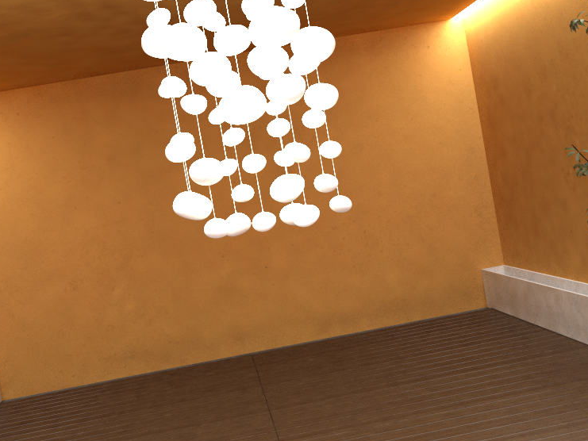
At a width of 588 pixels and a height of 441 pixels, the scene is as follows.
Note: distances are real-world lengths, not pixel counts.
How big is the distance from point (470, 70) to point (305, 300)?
2912 mm

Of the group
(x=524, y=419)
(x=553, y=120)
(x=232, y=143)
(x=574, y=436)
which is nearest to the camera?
(x=232, y=143)

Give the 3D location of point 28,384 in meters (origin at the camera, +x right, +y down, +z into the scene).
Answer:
(-2.63, 1.62, 6.86)

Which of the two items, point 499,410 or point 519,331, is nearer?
point 499,410

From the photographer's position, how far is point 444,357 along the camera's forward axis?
5825 mm

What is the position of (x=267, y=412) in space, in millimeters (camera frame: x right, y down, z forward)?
(-193, 1395, 5155)

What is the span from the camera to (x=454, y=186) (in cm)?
736

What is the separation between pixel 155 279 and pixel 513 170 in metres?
3.64

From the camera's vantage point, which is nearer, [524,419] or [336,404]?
[524,419]

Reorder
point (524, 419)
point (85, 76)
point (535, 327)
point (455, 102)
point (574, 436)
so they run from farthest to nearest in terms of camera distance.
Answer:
1. point (455, 102)
2. point (85, 76)
3. point (535, 327)
4. point (524, 419)
5. point (574, 436)

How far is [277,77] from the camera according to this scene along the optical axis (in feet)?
6.75

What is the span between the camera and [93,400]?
626 centimetres

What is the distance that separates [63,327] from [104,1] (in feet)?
11.8

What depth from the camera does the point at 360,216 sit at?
7241 mm

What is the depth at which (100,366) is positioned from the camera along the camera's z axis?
6.95 meters

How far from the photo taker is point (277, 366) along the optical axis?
641 centimetres

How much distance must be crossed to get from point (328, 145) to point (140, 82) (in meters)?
4.90

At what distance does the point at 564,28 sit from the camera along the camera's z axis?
5.50 meters

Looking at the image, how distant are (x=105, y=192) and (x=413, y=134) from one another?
318cm

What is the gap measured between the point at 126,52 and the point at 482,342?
3.95 metres

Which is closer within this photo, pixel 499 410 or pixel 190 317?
pixel 499 410

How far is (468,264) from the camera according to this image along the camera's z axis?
7.41 m

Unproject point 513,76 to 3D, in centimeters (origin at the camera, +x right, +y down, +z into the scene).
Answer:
(198, -131, 648)
